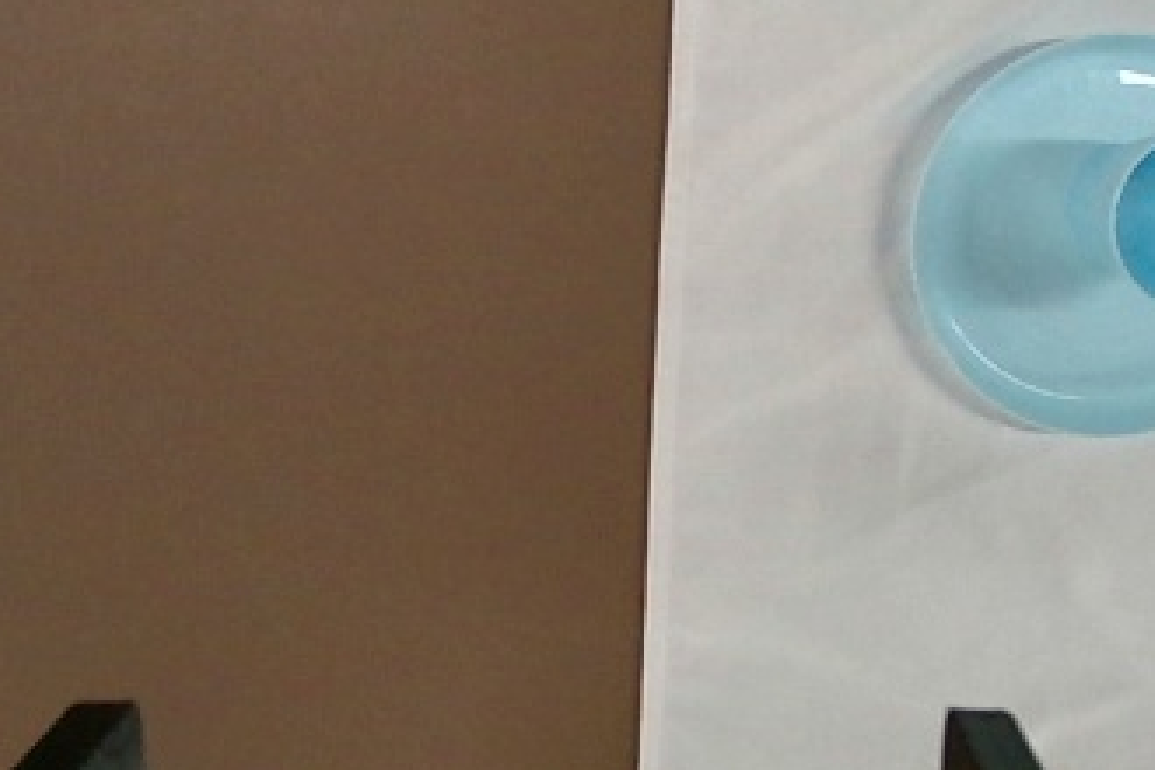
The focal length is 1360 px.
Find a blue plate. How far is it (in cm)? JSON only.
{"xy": [1093, 362], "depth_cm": 63.1}
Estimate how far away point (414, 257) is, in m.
0.63
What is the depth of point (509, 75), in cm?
62.0
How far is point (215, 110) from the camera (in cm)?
62.4
